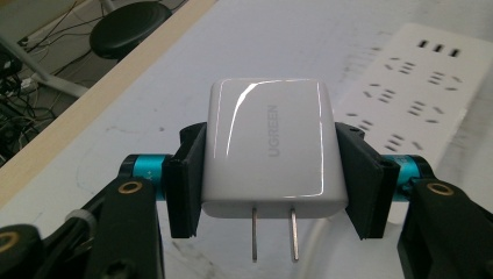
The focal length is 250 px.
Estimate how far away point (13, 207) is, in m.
0.25
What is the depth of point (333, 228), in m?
0.20
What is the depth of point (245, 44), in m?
0.34
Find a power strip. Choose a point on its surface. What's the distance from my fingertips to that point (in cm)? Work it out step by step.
Where the fingertips would meet: at (268, 156), depth ≈ 11.4 cm
Power strip: at (406, 102), depth ≈ 21.4 cm
Forward = object depth - fingertip depth = 21.4 - 11.4 = 10.0 cm
Right of the fingertips ≈ 12.7 cm
Down from the fingertips ≈ -3.9 cm
Total distance = √(forward² + right² + down²) = √(10.0² + 12.7² + (-3.9)²) = 16.6 cm
